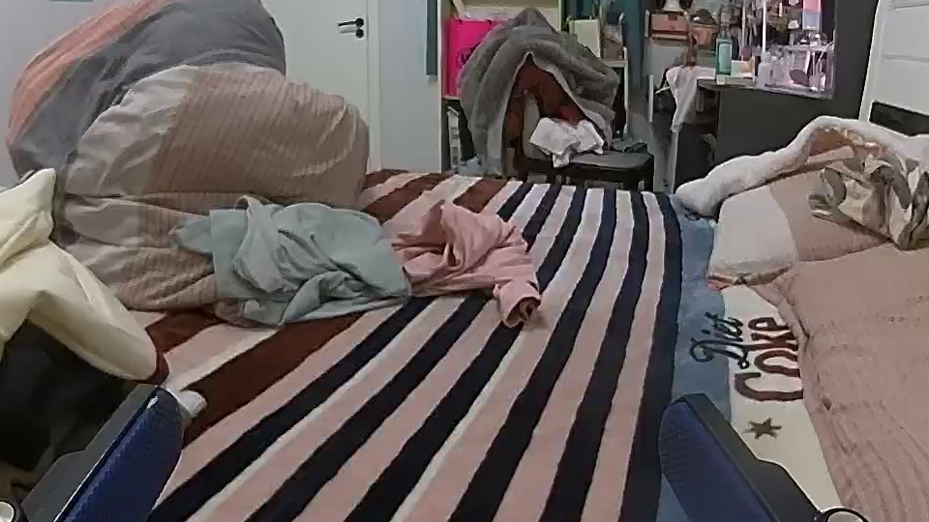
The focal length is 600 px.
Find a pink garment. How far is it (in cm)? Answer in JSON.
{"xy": [454, 251], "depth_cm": 86.3}
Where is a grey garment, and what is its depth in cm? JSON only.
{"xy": [309, 260], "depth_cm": 80.3}
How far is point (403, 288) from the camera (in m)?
0.83
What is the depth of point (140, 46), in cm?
88.3
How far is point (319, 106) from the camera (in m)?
0.93
